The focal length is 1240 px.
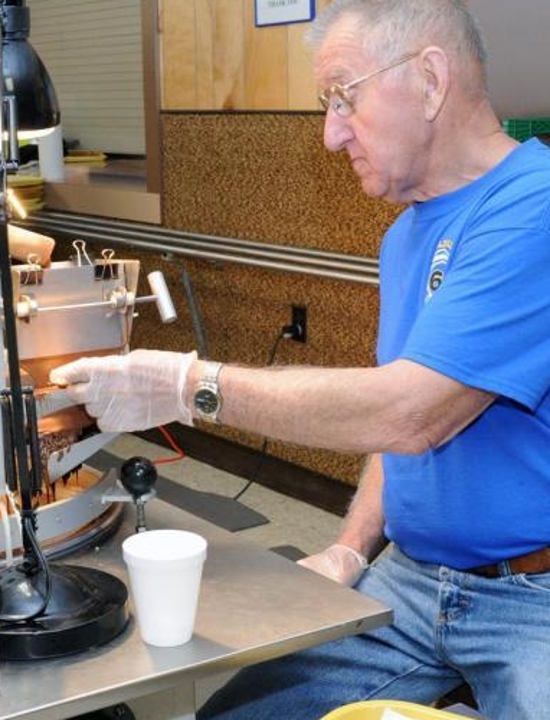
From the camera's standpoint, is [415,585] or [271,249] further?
[271,249]

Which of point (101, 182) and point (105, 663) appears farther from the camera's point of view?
point (101, 182)

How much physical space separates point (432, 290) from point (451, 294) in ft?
0.60

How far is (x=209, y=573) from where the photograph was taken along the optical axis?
1526mm

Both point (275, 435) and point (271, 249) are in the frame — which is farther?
point (271, 249)

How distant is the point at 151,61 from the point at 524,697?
349 cm

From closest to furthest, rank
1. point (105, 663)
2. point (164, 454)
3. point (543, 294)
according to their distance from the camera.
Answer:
point (105, 663), point (543, 294), point (164, 454)

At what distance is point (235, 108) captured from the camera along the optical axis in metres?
4.19

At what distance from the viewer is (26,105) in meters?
1.35

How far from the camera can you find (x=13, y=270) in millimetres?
1542

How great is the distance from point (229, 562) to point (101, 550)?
17cm

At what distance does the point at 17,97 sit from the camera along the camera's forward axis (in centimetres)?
134

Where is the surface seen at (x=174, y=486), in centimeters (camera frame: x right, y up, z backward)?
(-33, -41, -400)

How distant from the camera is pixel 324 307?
12.9 feet

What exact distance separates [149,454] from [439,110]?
321 centimetres

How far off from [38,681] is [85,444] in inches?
17.5

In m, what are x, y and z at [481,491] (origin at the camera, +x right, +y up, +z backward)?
(0.27, -0.17, -1.62)

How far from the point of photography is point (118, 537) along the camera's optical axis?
5.40 feet

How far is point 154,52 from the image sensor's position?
4.48 metres

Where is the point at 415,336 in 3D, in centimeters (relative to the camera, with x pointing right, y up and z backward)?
(17, 3, -153)

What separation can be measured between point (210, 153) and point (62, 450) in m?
2.84

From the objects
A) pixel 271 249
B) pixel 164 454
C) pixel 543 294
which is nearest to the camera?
pixel 543 294

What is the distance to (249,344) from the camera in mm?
4339
